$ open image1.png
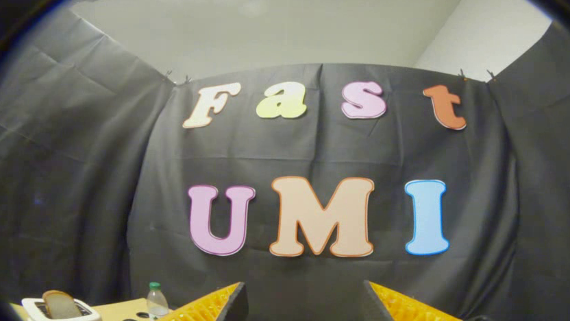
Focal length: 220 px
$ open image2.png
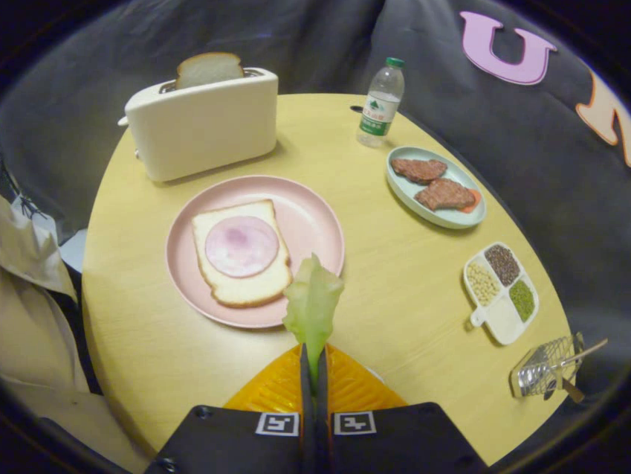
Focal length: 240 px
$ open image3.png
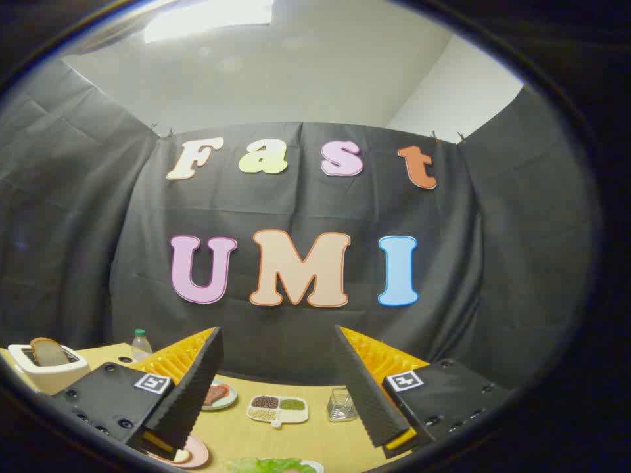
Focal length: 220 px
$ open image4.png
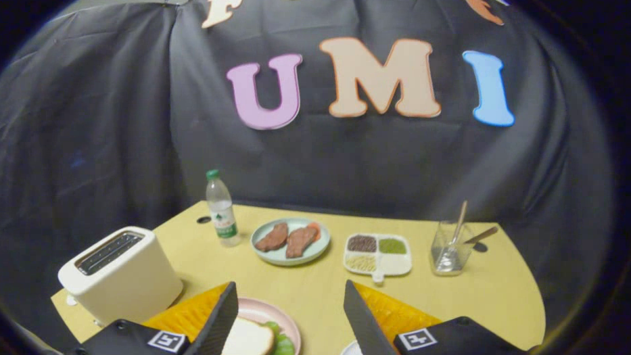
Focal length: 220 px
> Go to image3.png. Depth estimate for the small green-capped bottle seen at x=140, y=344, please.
361 millimeters
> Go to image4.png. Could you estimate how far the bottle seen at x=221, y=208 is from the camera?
508 millimeters
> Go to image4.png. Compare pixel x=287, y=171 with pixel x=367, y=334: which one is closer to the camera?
pixel x=367, y=334
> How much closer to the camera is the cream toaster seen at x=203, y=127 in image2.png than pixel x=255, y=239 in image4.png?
276 millimeters
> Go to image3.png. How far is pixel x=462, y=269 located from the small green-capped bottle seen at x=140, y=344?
1171 millimeters
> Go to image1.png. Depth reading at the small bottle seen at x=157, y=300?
413 millimeters
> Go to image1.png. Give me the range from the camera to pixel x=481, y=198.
574 millimeters
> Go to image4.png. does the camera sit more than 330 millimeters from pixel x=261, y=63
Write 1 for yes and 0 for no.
1
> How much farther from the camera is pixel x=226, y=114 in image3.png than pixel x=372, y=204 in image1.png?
929 millimeters
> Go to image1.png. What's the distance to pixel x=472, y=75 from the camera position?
885 millimeters
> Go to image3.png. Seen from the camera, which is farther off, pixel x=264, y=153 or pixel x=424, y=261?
pixel x=264, y=153
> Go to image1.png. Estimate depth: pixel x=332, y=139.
838 millimeters
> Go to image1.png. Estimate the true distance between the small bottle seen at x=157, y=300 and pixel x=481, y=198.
1124 millimeters
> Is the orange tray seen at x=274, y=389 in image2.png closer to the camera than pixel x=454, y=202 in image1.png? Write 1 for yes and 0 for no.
1
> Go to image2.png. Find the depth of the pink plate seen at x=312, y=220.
300 millimeters
